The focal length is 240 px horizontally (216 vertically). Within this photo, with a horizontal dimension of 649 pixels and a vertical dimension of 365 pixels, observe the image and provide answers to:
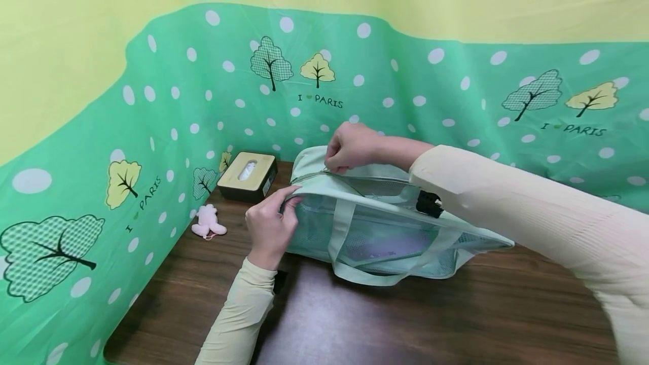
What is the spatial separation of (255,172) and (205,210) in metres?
0.164

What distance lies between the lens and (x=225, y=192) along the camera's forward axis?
2.097 ft

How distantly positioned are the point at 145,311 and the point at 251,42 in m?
0.634

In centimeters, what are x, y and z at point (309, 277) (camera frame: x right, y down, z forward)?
(-1.4, 22.1, 50.2)

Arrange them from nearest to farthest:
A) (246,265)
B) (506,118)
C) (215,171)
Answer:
1. (246,265)
2. (506,118)
3. (215,171)

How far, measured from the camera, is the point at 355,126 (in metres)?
0.333

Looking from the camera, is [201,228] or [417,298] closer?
[417,298]

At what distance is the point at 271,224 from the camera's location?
1.075 ft

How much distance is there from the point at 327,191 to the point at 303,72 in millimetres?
348

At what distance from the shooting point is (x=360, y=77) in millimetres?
525

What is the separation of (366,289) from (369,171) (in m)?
0.265

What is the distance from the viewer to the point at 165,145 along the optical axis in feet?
1.470

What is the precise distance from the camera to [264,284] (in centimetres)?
33.1

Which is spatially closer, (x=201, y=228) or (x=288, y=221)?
(x=288, y=221)

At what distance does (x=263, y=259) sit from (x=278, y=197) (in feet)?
0.329

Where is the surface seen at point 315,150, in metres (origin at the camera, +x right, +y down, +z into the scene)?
(-0.002, -0.066, 0.426)

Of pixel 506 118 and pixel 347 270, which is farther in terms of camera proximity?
pixel 506 118

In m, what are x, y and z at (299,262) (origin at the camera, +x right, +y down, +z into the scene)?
(-0.037, 0.196, 0.530)

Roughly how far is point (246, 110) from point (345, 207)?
46.4 centimetres

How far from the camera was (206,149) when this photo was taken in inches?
24.86

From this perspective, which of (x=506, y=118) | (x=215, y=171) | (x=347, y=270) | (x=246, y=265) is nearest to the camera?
(x=246, y=265)

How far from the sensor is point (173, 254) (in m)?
0.535

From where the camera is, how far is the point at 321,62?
0.502 meters
